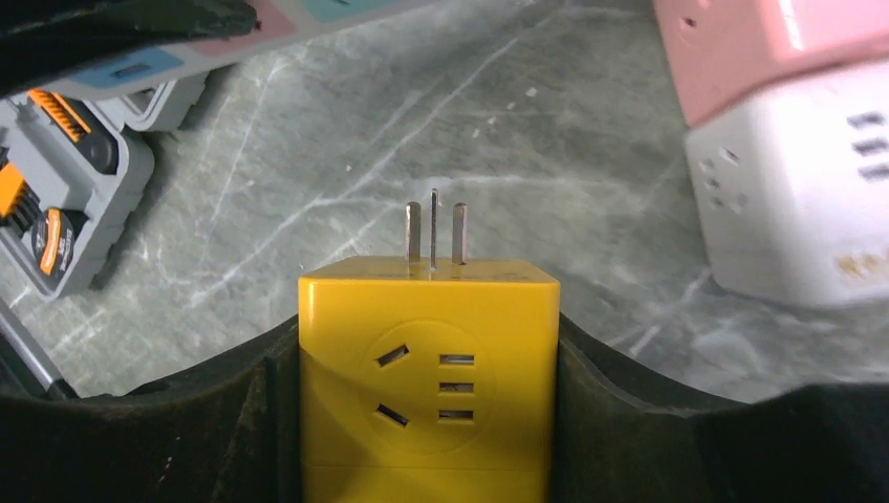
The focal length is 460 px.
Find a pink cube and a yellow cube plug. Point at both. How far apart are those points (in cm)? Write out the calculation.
Pink cube: at (776, 42), depth: about 10.7 cm
Yellow cube plug: at (428, 377), depth: about 10.0 cm
Offset across the image: about 11.3 cm
Depth offset = 10.7 - 10.0 = 0.7 cm
Total distance = sqrt(offset across the image^2 + depth offset^2) = sqrt(11.3^2 + 0.7^2) = 11.3 cm
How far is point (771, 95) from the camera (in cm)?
11.6
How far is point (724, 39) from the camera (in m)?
0.124
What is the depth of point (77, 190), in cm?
27.6
